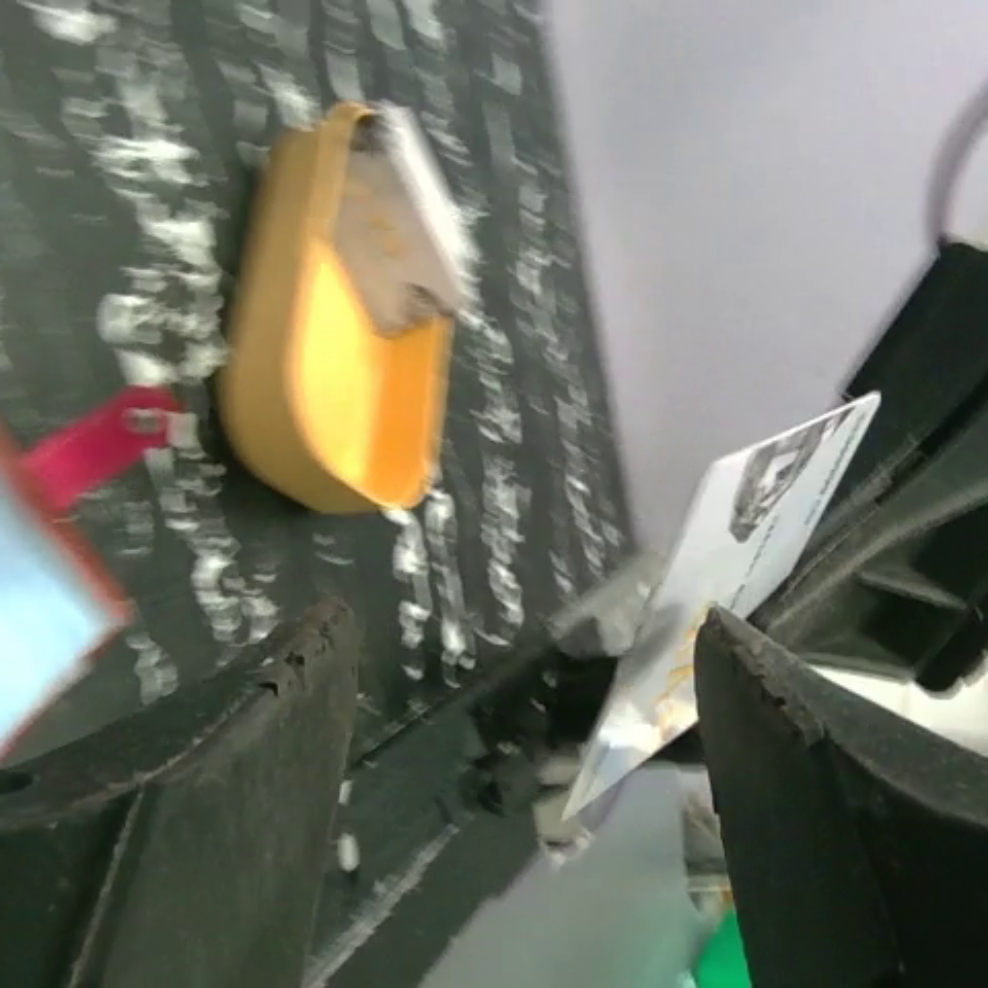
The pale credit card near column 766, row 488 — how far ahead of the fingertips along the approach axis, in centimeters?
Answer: 1.1 cm
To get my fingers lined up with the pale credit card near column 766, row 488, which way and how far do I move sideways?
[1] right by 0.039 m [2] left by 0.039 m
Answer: 1
